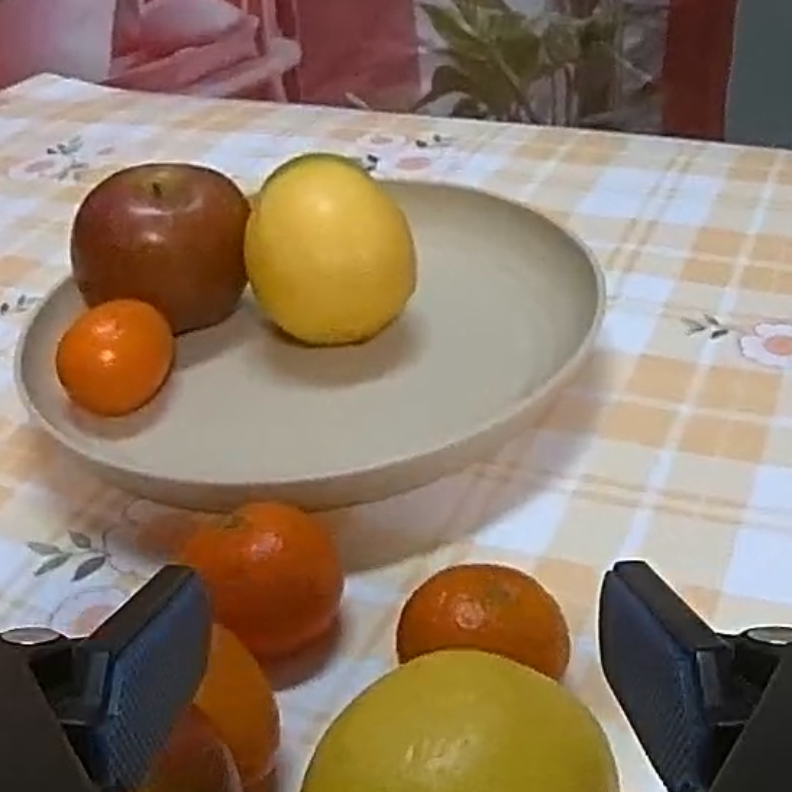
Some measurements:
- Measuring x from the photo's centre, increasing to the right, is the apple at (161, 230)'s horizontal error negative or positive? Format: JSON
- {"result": "negative"}
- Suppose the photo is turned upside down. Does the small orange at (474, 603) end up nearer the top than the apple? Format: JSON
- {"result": "yes"}
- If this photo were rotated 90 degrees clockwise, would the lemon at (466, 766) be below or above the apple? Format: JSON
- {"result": "below"}
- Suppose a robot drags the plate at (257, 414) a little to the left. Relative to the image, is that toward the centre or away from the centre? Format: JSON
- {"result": "away from the centre"}
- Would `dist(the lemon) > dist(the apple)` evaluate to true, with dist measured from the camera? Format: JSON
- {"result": "no"}
